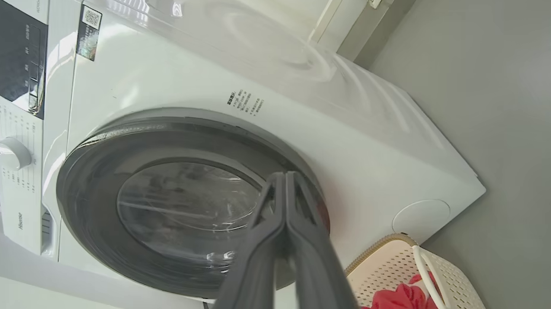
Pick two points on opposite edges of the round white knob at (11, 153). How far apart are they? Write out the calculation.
Physical span ≈ 5.1 cm
Endpoints: (4, 139), (19, 169)
Span in pixels = √((19 - 4)² + (169 - 139)²) = 34 px
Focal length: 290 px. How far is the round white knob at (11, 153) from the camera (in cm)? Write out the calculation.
Depth = focal length × physical span / span in pixels = 290 × 5.1 / 34 = 43.5 cm
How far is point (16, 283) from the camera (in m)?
1.388
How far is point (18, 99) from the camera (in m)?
0.417
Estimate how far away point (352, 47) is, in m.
1.227
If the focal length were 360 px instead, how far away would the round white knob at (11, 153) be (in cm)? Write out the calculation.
Depth = focal length × physical span / span in pixels = 360 × 5.1 / 34 = 54.0 cm
